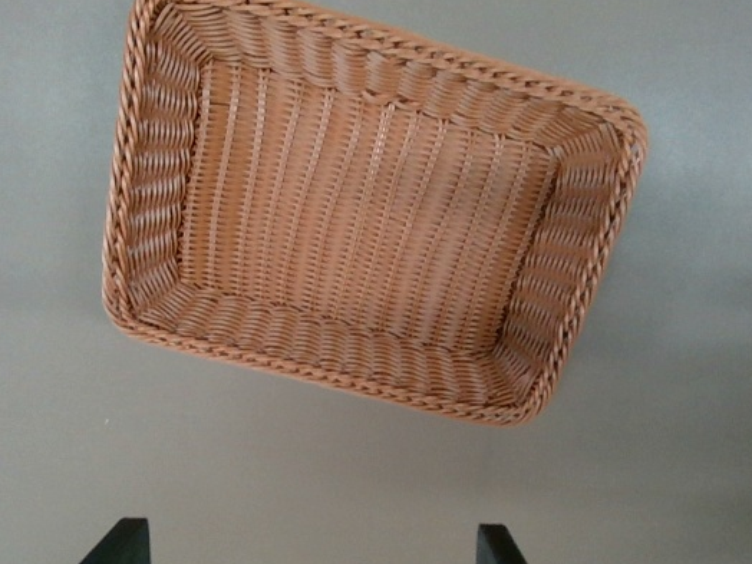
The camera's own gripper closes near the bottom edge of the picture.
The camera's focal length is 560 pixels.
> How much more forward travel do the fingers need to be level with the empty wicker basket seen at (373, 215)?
That'd be 0.286 m.
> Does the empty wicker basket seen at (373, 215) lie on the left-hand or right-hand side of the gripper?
For the empty wicker basket seen at (373, 215), it's right.
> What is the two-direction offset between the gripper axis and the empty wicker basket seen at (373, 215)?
To line the gripper up with the empty wicker basket seen at (373, 215) in its own frame, it should move 0.029 m right and 0.138 m up.
